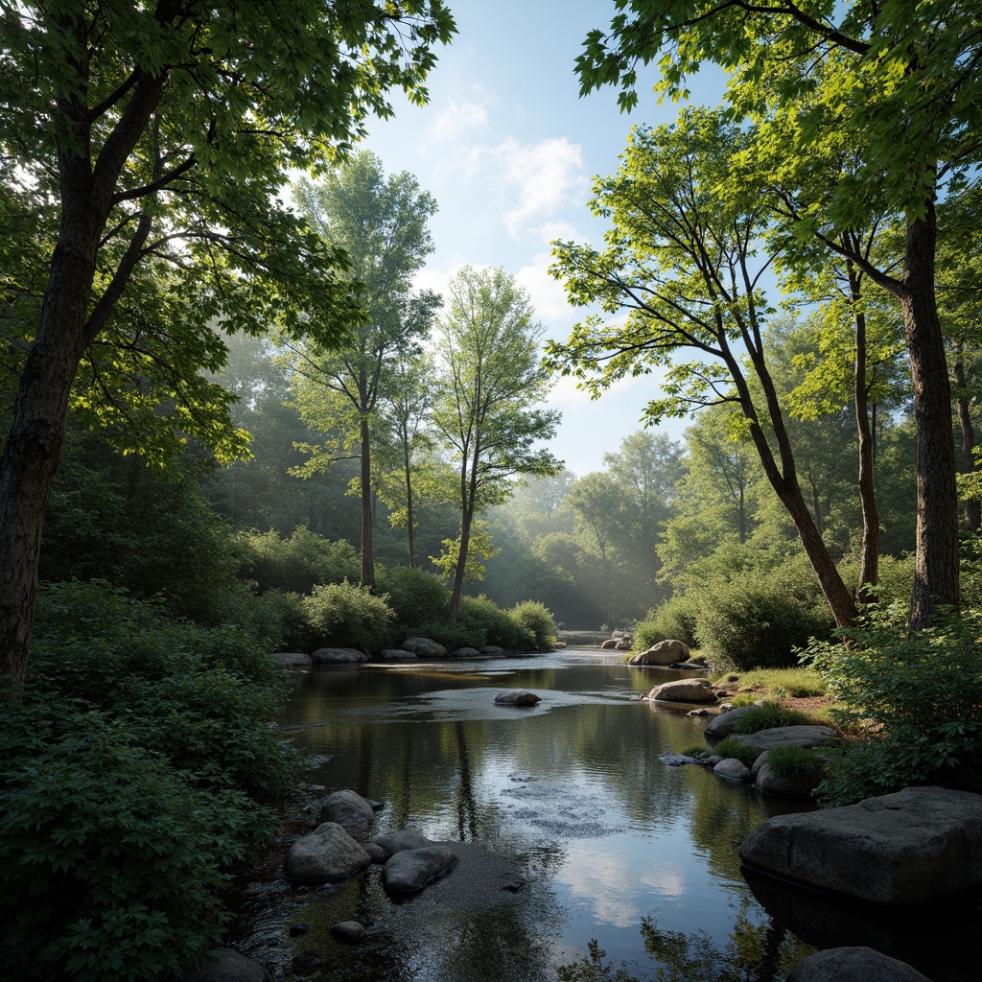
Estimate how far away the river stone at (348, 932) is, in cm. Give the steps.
Opposite edges: (329, 931), (366, 931)
True size ≈ 27.0 cm
Size in pixels = 366 − 329 = 37 px
Focal length ≈ 580 px
Distance = focal length × true size ÷ size in pixels = 580 × 27.0 ÷ 37 = 423.2 cm
